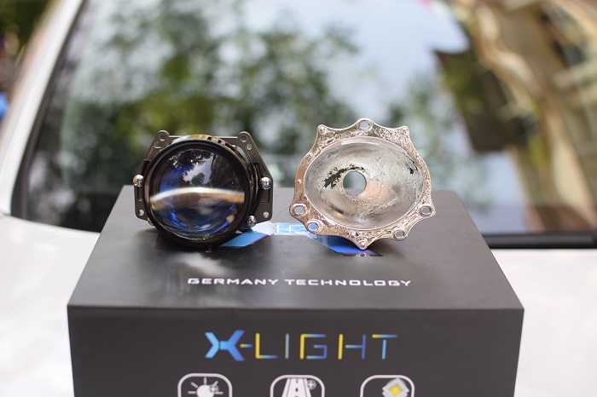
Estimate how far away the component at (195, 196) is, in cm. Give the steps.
Edges: (133, 189), (272, 189)
Real size: about 11.1 cm
Size in pixels = 272 - 133 = 139 px
Focal length: about 860 px
Distance = focal length * real size / size in pixels = 860 * 11.1 / 139 = 68.7 cm
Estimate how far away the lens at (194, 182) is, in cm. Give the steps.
Edges: (133, 189), (272, 189)
Real size: about 11.1 cm
Size in pixels = 272 - 133 = 139 px
Distance = focal length * real size / size in pixels = 860 * 11.1 / 139 = 68.7 cm
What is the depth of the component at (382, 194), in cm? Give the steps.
Edges: (288, 208), (434, 208)
Real size: about 11.2 cm
Size in pixels = 434 - 288 = 146 px
Distance = focal length * real size / size in pixels = 860 * 11.2 / 146 = 66.0 cm
